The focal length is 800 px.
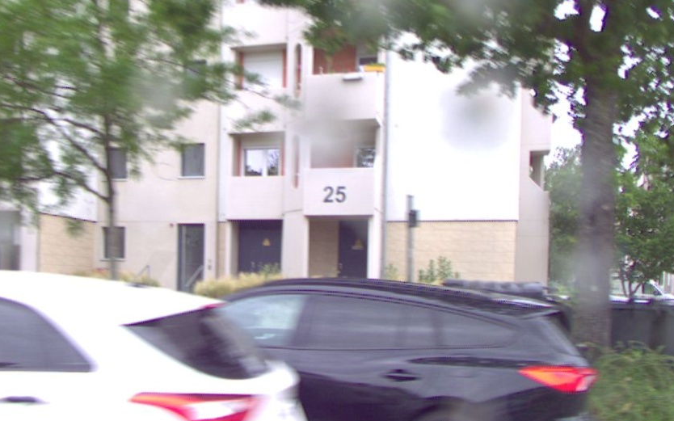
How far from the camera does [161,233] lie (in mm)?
26290

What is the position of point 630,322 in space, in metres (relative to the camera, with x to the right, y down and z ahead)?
(3.65, 1.38, 10.63)

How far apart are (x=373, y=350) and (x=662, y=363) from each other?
4636mm

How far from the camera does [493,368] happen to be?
18.2 feet

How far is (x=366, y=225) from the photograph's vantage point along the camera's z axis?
25261mm

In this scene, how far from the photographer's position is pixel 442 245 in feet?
81.0

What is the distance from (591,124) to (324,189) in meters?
14.4

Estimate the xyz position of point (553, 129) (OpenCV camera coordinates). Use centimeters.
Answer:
(725, -256, 2931)

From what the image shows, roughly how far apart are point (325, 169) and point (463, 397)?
59.5ft

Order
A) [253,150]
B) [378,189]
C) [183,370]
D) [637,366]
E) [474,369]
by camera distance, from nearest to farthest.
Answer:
[183,370] < [474,369] < [637,366] < [378,189] < [253,150]

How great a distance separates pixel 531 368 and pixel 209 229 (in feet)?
69.1

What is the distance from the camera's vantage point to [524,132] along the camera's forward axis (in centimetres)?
2899

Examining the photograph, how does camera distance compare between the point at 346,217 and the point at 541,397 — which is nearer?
the point at 541,397

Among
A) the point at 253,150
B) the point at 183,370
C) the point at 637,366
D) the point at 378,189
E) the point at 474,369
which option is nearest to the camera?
the point at 183,370

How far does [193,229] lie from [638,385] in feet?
68.9

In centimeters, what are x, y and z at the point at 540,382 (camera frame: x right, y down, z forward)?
(135, 112, 557)

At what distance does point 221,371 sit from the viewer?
3470 mm

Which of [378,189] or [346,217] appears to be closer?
[378,189]

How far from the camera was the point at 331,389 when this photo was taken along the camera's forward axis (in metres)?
5.73

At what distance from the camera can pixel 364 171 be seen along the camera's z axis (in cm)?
2327

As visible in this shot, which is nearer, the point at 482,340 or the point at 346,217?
the point at 482,340

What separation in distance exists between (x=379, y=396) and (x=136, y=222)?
22057 millimetres

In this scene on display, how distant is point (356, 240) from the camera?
2524 centimetres
